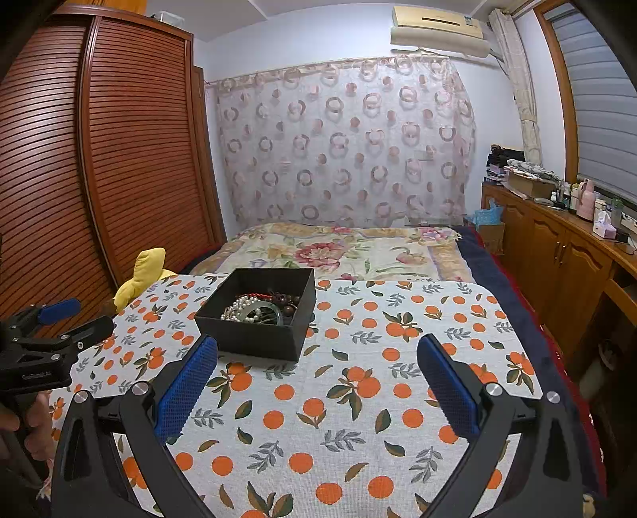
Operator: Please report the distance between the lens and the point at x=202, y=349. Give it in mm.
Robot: about 93 millimeters
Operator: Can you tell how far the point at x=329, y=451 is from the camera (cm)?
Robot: about 17 centimeters
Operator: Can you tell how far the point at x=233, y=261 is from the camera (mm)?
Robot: about 1119 millimeters
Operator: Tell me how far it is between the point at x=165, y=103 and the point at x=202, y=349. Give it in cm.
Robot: about 133 centimeters
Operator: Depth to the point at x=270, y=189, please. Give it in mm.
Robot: about 2159 millimeters
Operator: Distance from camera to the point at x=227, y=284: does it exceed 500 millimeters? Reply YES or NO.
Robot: NO
